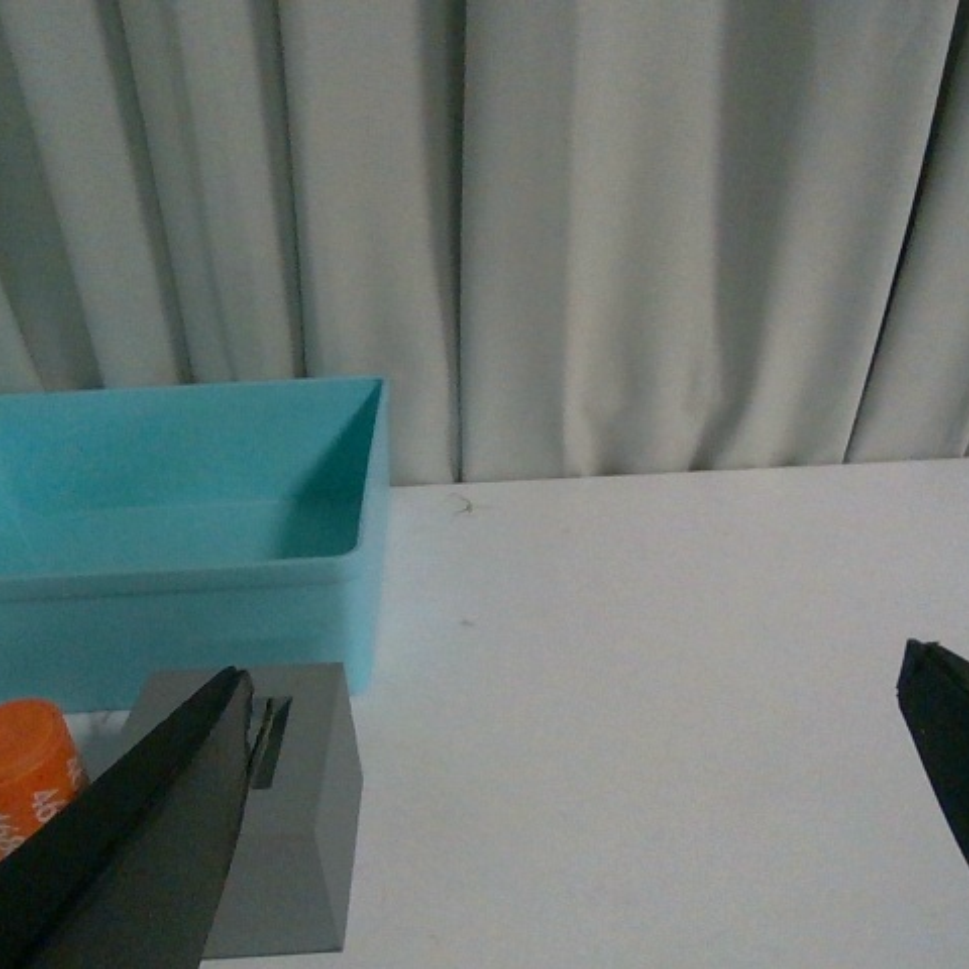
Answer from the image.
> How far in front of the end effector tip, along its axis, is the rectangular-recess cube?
around 11.6 centimetres
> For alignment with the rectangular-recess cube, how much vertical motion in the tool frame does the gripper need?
down: 18.3 centimetres
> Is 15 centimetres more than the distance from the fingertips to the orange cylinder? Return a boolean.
false
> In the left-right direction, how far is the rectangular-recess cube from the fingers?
left: 7.8 centimetres
